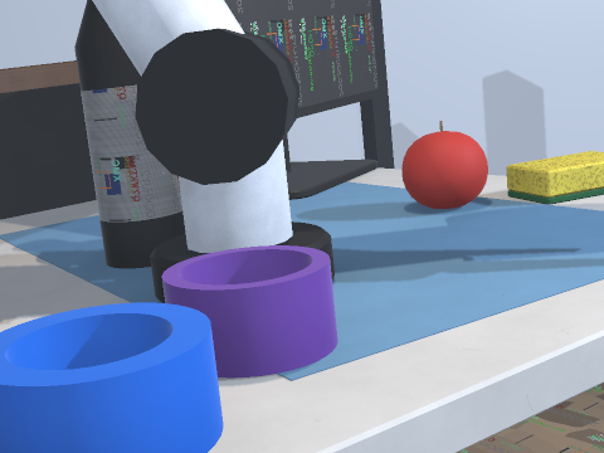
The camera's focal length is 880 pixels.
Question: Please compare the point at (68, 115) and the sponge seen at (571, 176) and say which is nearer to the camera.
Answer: sponge seen at (571, 176)

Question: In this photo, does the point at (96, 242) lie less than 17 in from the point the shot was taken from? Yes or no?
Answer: No.

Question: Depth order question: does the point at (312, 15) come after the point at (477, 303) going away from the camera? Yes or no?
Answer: Yes.

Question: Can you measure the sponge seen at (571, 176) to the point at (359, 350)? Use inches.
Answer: 16.1

